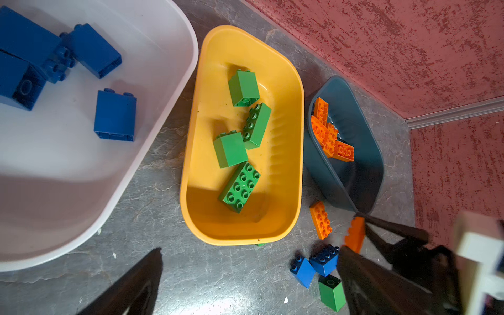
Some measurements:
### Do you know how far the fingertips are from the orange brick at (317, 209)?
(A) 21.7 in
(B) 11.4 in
B

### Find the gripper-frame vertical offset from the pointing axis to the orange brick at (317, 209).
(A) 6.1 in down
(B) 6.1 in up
A

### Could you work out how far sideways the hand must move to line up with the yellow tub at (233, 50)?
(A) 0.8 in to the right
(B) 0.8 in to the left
B

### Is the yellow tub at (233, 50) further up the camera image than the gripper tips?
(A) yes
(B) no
A

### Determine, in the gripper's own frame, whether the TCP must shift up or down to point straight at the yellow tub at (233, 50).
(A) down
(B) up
B

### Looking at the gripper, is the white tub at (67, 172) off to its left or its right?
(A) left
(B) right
A

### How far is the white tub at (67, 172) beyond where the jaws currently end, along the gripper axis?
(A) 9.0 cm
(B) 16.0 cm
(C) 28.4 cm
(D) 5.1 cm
A

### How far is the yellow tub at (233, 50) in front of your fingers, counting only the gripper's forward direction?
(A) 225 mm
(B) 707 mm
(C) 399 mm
A

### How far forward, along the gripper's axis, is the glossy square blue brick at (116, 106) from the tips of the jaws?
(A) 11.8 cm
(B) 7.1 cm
A

